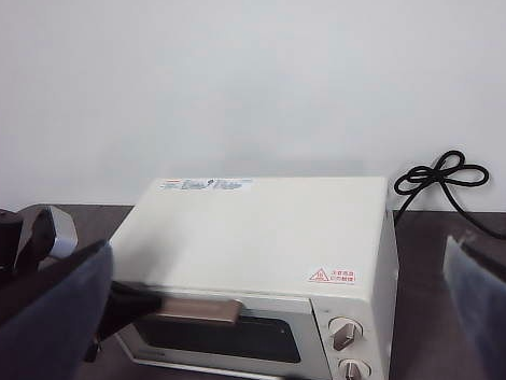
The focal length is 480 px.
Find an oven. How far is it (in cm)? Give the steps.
Position in the image: (256, 225)
Endpoints: (254, 177), (254, 377)
Span in the image = 377 - 177 = 200 px
True span: about 26.3 cm
Distance = focal length * true span / span in the image = 480 * 26.3 / 200 = 63.1 cm
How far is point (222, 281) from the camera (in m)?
0.543
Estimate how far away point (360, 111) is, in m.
0.779
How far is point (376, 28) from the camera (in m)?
0.693
